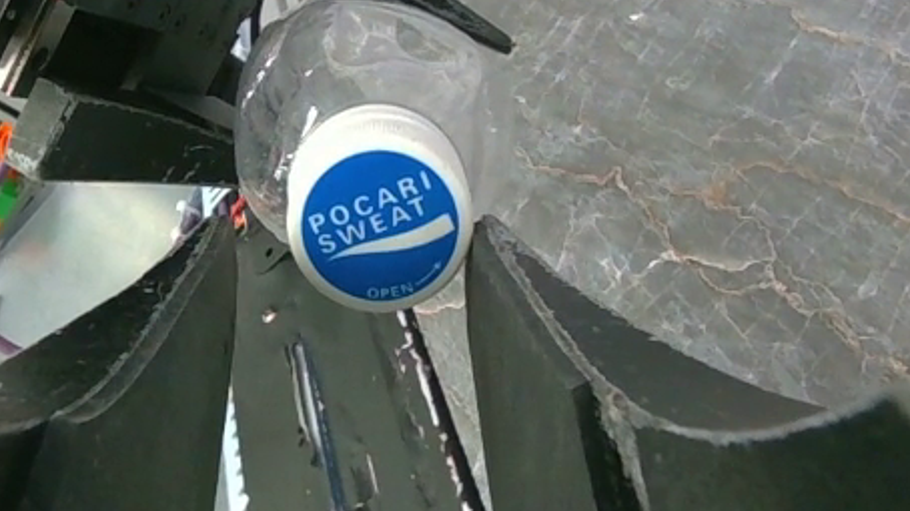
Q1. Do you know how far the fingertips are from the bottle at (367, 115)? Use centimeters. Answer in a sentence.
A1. Distance from the claw tips to the bottle at (367, 115) is estimated at 2.2 cm.

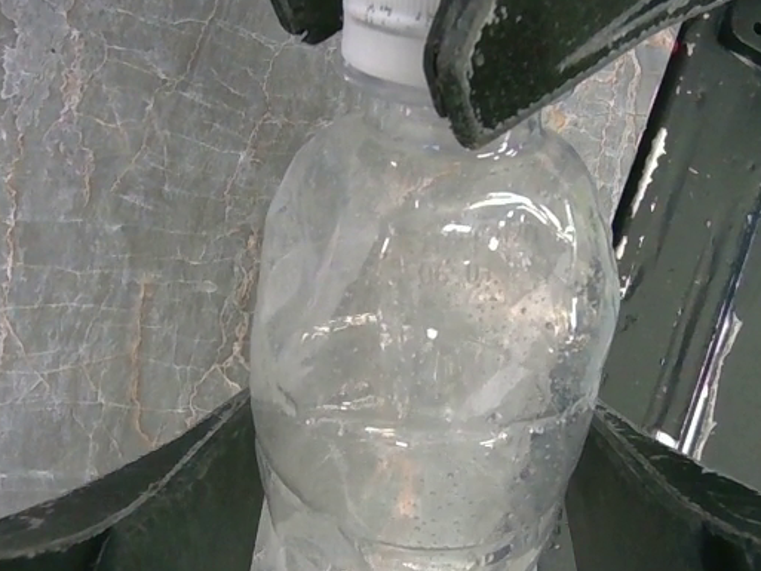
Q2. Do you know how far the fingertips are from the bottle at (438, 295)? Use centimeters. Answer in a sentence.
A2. Distance from the claw tips to the bottle at (438, 295) is estimated at 6.0 cm.

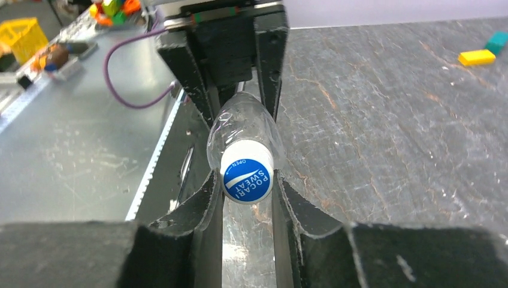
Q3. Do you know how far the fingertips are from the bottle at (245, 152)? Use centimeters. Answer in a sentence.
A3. Distance from the claw tips to the bottle at (245, 152) is estimated at 1.7 cm.

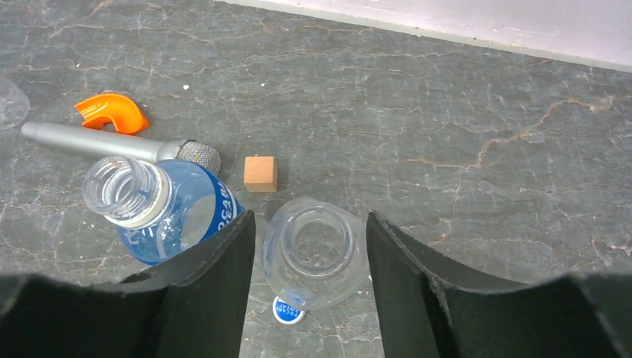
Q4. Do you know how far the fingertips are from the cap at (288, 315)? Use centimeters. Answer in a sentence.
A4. Distance from the claw tips to the cap at (288, 315) is estimated at 17.8 cm.

